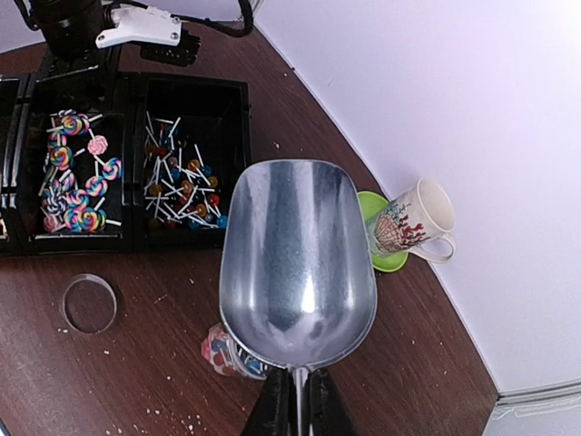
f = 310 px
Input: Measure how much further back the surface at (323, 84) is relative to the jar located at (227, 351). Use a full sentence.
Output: In this image, the surface at (323, 84) is behind the jar located at (227, 351) by roughly 38.0 centimetres.
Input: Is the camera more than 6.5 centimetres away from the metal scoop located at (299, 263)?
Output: Yes.
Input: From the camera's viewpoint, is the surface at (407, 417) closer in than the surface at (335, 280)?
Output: No.
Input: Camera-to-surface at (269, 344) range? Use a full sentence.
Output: From the lens, the surface at (269, 344) is about 10.5 centimetres away.
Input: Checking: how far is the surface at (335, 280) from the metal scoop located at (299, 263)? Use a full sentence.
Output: The estimated distance from the metal scoop located at (299, 263) to the surface at (335, 280) is 1.7 centimetres.
